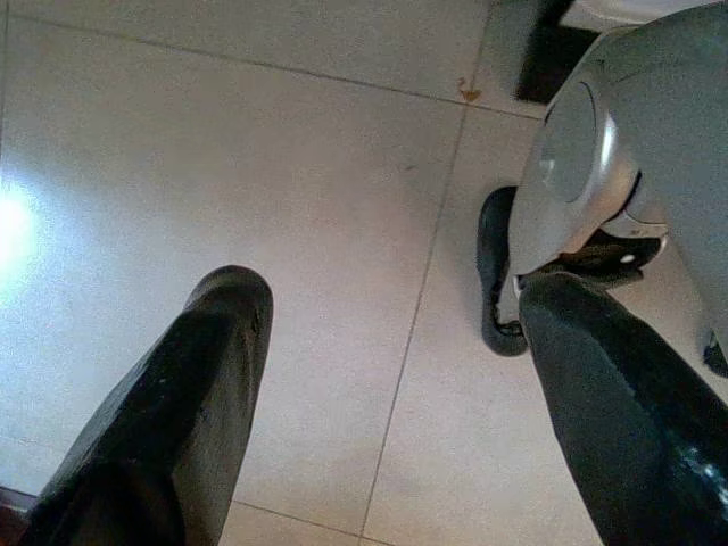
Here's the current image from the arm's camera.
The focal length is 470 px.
**Question:** Tell me: the floor tiles at pixel (283, 205) or point (648, 419), which is nearer the camera? Answer in a sentence.
**Answer:** Of the floor tiles at pixel (283, 205) and point (648, 419), the one in front from the camera's view is point (648, 419).

**Question:** Tell me: point (49, 441) or point (400, 311), which is nearer the camera? Answer in a sentence.
**Answer:** Of point (49, 441) and point (400, 311), the one in front from the camera's view is point (400, 311).

**Question:** Between the floor tiles at pixel (283, 205) and point (485, 423), how far is it? Answer in a sentence.
**Answer:** The distance of point (485, 423) from the floor tiles at pixel (283, 205) is about 36.2 cm.

**Question:** Is point (411, 129) at less than 110 cm from the camera?
**Answer:** yes

**Question:** Along the viewing direction, how far away is point (439, 203)? Answer in a sentence.
**Answer:** The depth at point (439, 203) is 54.5 cm.

**Question:** How far does point (485, 423) lie from the point of view of this shot? Answer in a sentence.
**Answer:** The z-distance from the camera to point (485, 423) is 57.2 cm.

